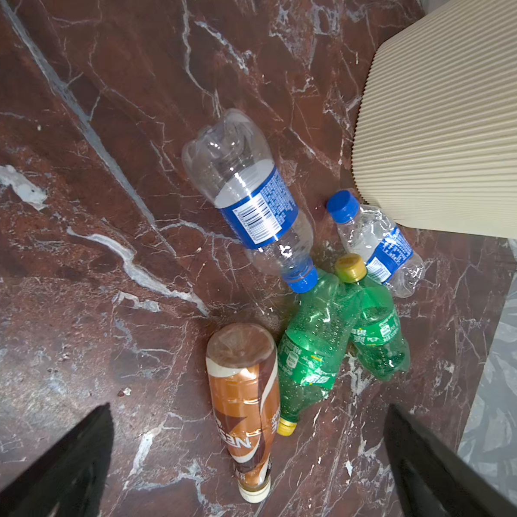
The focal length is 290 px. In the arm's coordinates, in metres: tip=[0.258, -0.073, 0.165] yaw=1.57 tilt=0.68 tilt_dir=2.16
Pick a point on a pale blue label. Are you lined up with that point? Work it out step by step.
Pale blue label: pixel (262, 216)
Where the gripper would land if lowered straight down: (129, 309)
Error right in the picture: about 0.085 m
Error up in the picture: about 0.066 m
Picture right, in the arm's axes = (cos(yaw), sin(yaw)) = (cos(1.57), sin(1.57)) = (0.001, 1.000)
Picture up, in the arm's axes = (-sin(yaw), cos(yaw)) = (-1.000, 0.001)
Move = error right * picture right + error up * picture up = 0.085 * (0.001, 1.000) + 0.066 * (-1.000, 0.001) = (-0.066, 0.085) m
Target = tip + move = (0.258, -0.073) + (-0.066, 0.085) = (0.192, 0.012) m
Length of the move = sqrt((-0.066)^2 + 0.085^2) = 0.108 m
Lined up (within 0.02 m)? 0.108 >= 0.02, so no
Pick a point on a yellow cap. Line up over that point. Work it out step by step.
Yellow cap: pixel (351, 270)
Where the gripper would land if lowered straight down: (129, 309)
Error right in the picture: about 0.212 m
Error up in the picture: about 0.015 m
Picture right, in the arm's axes = (cos(yaw), sin(yaw)) = (cos(1.57), sin(1.57)) = (0.001, 1.000)
Picture up, in the arm's axes = (-sin(yaw), cos(yaw)) = (-1.000, 0.001)
Move = error right * picture right + error up * picture up = 0.212 * (0.001, 1.000) + 0.015 * (-1.000, 0.001) = (-0.015, 0.212) m
Target = tip + move = (0.258, -0.073) + (-0.015, 0.212) = (0.243, 0.139) m
Length of the move = sqrt((-0.015)^2 + 0.212^2) = 0.213 m
Already lined up (within 0.02 m)? 0.213 >= 0.02, so no
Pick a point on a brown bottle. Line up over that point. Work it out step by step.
Brown bottle: pixel (242, 363)
Where the gripper would land if lowered straight down: (129, 309)
Error right in the picture: about 0.068 m
Error up in the picture: about -0.038 m
Picture right, in the arm's axes = (cos(yaw), sin(yaw)) = (cos(1.57), sin(1.57)) = (0.001, 1.000)
Picture up, in the arm's axes = (-sin(yaw), cos(yaw)) = (-1.000, 0.001)
Move = error right * picture right + error up * picture up = 0.068 * (0.001, 1.000) + (-0.038) * (-1.000, 0.001) = (0.038, 0.068) m
Target = tip + move = (0.258, -0.073) + (0.038, 0.068) = (0.296, -0.005) m
Length of the move = sqrt(0.038^2 + 0.068^2) = 0.078 m
Already lined up (within 0.02 m)? 0.078 >= 0.02, so no
